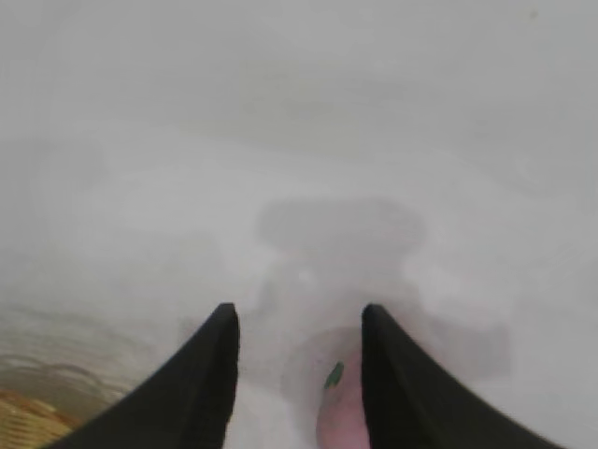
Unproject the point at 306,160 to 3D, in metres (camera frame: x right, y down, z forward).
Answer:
(0.003, -0.032, 0.284)

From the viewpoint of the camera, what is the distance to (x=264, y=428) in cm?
26.8

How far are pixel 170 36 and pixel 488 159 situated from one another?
0.679 feet

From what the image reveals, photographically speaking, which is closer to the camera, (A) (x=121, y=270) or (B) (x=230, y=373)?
(B) (x=230, y=373)

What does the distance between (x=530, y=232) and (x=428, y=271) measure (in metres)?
0.060

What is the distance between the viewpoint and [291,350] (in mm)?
271

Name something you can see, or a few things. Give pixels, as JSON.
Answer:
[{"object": "peach", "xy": [337, 420]}]

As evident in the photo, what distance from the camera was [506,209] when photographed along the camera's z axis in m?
0.270

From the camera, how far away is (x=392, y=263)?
272 mm

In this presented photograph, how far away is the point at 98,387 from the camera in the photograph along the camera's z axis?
10.98 inches

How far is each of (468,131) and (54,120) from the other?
253mm

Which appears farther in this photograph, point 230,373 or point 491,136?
point 491,136

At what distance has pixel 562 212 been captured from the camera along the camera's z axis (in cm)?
26.7

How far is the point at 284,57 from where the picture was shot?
0.294 m

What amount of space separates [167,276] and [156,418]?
0.718ft

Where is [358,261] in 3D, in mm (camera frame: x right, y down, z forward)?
(32, 27, 274)

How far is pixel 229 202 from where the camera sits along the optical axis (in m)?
0.286
